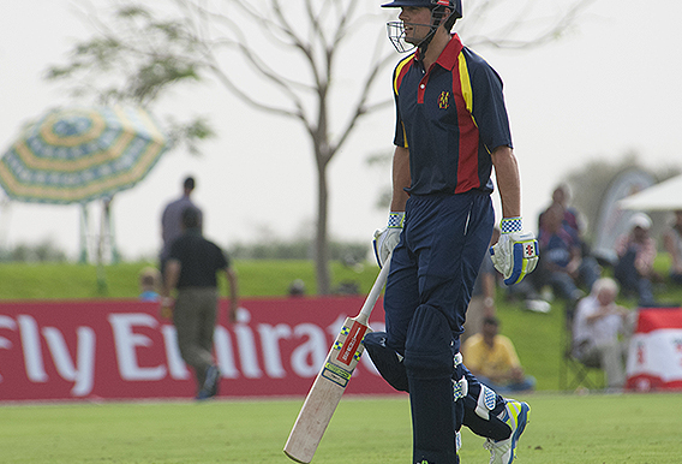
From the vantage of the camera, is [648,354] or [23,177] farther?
[23,177]

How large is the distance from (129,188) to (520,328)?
8.21 m

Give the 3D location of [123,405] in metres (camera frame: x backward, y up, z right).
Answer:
(-15.54, -2.16, -2.72)

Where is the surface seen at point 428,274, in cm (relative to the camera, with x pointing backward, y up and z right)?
(-536, -18, 37)

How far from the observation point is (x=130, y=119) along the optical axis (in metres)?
23.0

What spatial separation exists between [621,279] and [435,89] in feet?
59.9

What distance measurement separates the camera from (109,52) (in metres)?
28.0

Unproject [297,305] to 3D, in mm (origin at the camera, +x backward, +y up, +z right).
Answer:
(-17528, -1039, -616)

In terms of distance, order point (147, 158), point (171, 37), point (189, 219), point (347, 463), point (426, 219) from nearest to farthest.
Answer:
point (426, 219)
point (347, 463)
point (189, 219)
point (147, 158)
point (171, 37)

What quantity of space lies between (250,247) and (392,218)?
35.4 m

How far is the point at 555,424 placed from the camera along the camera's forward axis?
10479 millimetres

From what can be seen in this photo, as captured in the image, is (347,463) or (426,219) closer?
(426,219)

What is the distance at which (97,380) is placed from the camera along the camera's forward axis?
16915 mm

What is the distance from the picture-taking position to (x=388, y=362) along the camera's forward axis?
18.4ft

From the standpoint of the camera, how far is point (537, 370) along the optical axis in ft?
75.5

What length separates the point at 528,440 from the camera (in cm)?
875

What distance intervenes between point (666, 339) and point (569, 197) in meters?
6.63

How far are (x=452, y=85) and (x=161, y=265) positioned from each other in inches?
540

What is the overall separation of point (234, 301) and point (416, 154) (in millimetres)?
10766

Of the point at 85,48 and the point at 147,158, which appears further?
the point at 85,48

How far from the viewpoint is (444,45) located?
557 centimetres

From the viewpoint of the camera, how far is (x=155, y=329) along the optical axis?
17.1 m

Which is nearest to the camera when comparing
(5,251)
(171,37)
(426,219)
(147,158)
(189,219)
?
(426,219)
